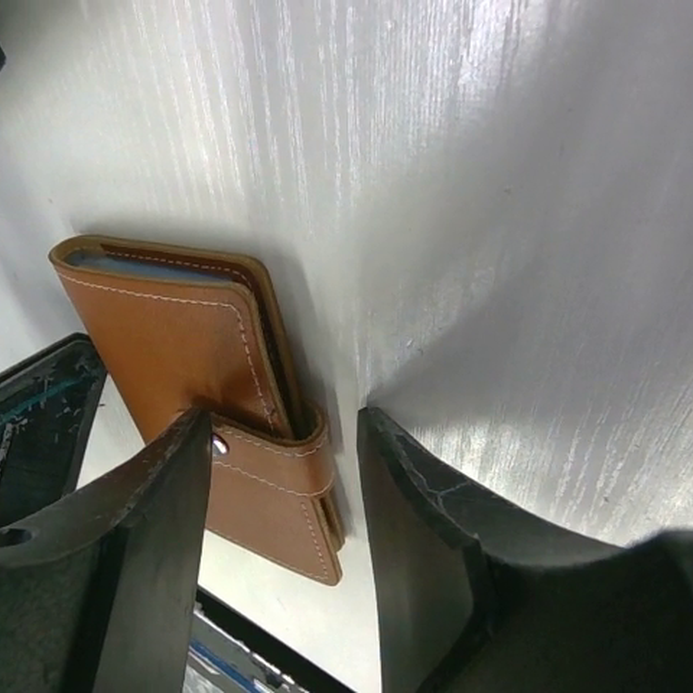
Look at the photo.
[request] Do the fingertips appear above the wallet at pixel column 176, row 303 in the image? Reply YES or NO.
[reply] NO.
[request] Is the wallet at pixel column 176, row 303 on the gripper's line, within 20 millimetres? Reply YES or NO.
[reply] NO.
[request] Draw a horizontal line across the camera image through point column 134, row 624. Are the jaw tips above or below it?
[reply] Above.
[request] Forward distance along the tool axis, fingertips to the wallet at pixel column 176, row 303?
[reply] Approximately 20 millimetres.
